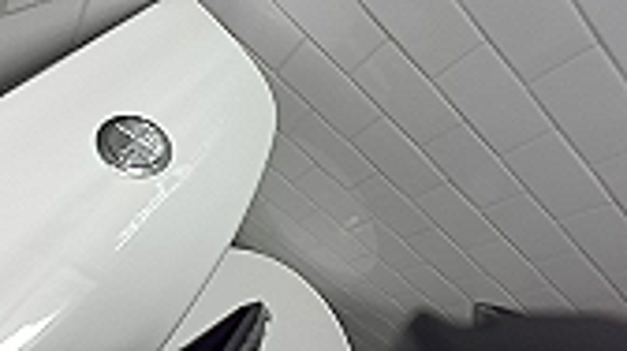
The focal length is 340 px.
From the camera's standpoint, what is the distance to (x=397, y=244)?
648mm

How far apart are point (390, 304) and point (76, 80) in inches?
29.65

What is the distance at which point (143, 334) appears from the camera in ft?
0.730

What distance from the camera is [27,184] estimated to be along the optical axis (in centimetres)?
21.7

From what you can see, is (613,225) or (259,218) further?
(259,218)

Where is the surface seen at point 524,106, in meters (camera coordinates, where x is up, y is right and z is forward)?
(0.096, 0.264, 0.408)

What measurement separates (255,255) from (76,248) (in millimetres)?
517

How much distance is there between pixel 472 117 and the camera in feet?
1.432

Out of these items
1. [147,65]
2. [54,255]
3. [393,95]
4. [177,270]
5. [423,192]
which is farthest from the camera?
[423,192]

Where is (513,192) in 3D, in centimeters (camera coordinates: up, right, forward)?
(-1.1, 30.2, 49.3)

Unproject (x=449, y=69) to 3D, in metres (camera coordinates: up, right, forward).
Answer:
(0.141, 0.171, 0.405)

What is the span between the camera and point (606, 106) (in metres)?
0.381

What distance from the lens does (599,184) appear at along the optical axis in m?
0.445

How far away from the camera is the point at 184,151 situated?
0.976 feet

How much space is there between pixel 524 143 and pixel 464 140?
0.239 ft

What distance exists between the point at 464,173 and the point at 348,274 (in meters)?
0.376

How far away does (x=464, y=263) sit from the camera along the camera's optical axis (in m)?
0.627

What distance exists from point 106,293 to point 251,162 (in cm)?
17.4

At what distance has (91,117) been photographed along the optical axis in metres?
0.260

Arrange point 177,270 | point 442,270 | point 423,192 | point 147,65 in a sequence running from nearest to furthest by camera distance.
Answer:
point 177,270 → point 147,65 → point 423,192 → point 442,270

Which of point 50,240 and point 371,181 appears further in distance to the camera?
point 371,181

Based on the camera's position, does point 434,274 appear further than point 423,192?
Yes

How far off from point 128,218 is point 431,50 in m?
0.368
